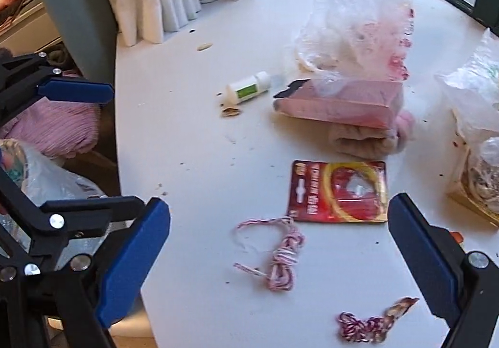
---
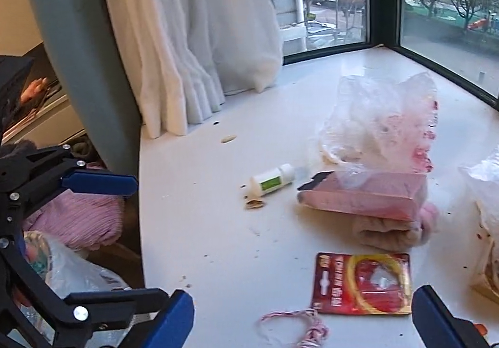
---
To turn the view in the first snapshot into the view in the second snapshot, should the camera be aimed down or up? Up
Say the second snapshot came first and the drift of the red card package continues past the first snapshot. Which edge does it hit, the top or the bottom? The top
